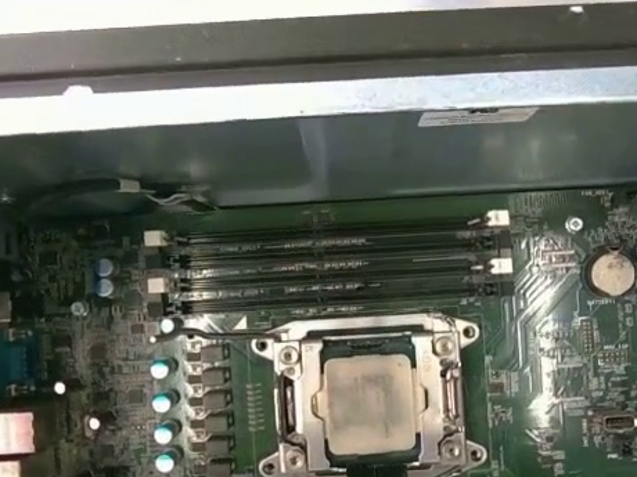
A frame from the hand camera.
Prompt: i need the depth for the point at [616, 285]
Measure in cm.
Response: Maybe 23.9 cm.

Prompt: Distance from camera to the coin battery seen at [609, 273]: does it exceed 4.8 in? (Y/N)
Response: Y

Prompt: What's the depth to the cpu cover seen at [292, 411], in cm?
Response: 23.9 cm or so.

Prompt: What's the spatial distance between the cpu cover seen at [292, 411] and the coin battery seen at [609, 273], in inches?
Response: My estimate is 6.1 in.

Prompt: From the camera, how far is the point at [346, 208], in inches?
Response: Looks like 9.9 in.

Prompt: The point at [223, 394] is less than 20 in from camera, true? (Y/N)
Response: Y

